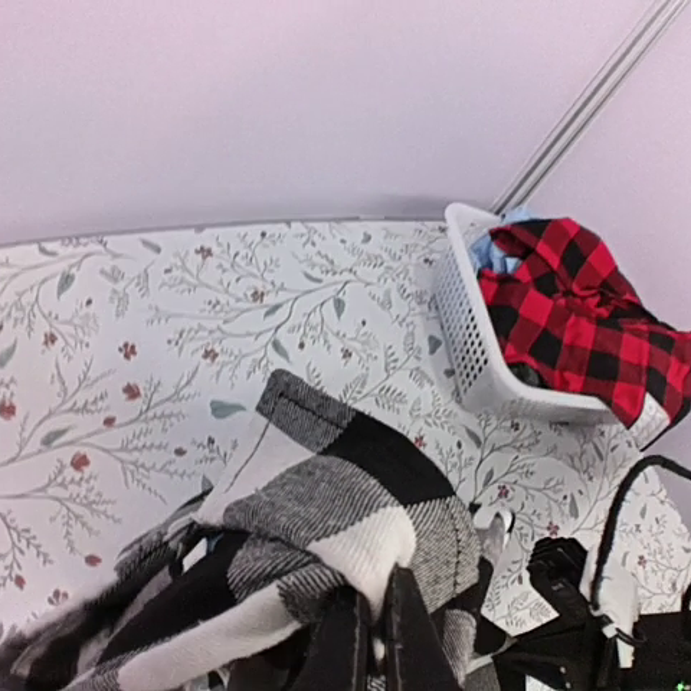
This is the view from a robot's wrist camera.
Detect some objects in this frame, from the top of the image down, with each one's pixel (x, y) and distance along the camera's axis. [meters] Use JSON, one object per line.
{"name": "light blue cloth", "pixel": [484, 254], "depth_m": 0.578}
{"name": "white plastic laundry basket", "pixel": [484, 380], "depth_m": 0.468}

